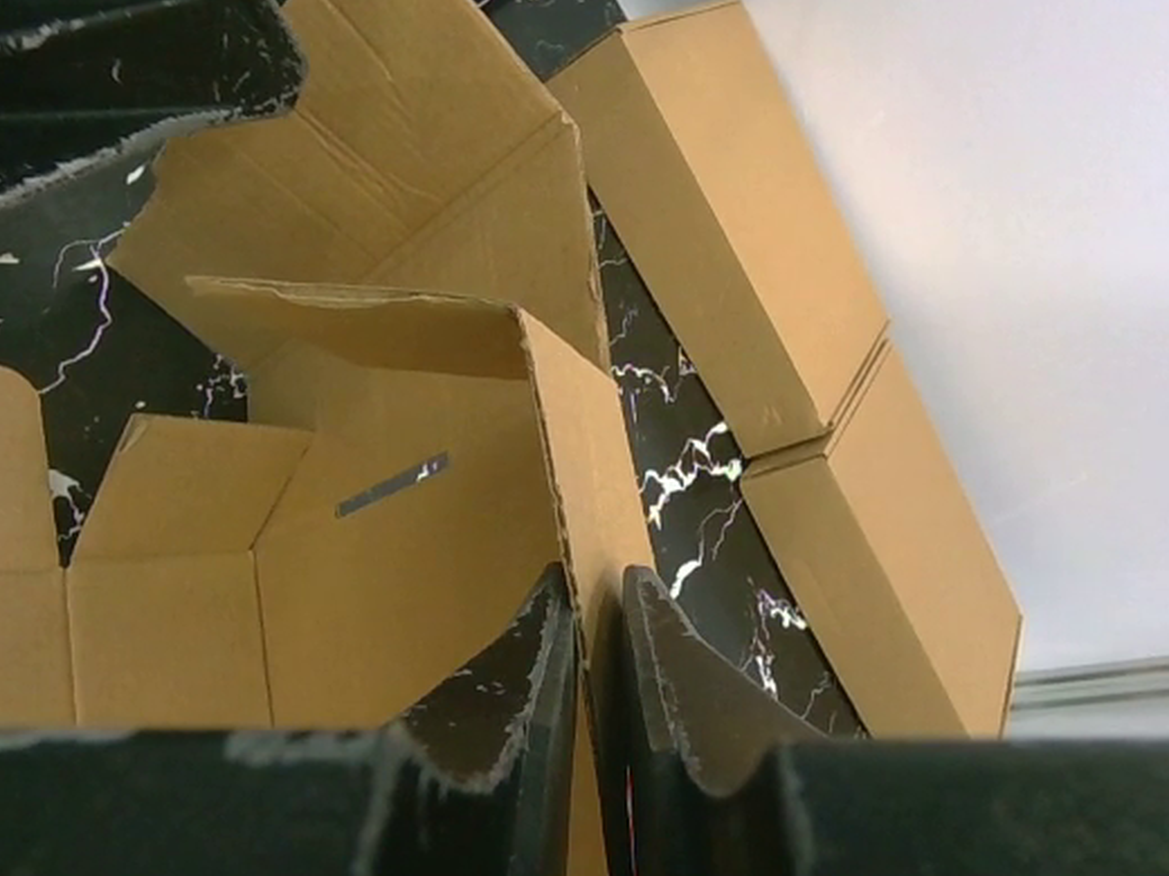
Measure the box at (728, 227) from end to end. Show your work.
Physical size ≈ 25.7 cm
Edge pixels: (634, 23), (824, 433)
Apparent size = √((824 - 634)² + (433 - 23)²) = 452 px
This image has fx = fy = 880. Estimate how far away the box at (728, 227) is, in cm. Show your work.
Distance = focal length × physical size / apparent size = 880 × 25.7 / 452 = 50.0 cm
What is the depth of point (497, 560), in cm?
20.8
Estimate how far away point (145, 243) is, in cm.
27.6
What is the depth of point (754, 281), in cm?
50.9
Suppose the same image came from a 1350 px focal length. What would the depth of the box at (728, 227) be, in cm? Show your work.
Distance = focal length × physical size / apparent size = 1350 × 25.7 / 452 = 76.8 cm
